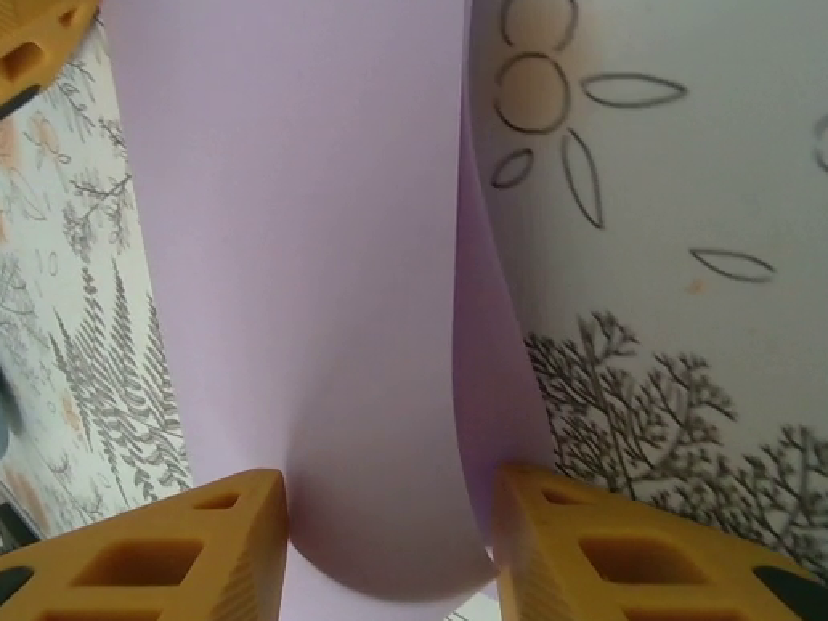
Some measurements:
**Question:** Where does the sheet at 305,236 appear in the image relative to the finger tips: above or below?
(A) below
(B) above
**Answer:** B

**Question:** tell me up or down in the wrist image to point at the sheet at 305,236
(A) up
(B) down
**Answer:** A

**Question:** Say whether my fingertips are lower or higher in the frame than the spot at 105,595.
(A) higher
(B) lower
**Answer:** A

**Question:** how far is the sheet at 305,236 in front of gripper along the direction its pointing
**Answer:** 3 centimetres

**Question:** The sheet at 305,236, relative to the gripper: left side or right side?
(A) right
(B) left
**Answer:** B

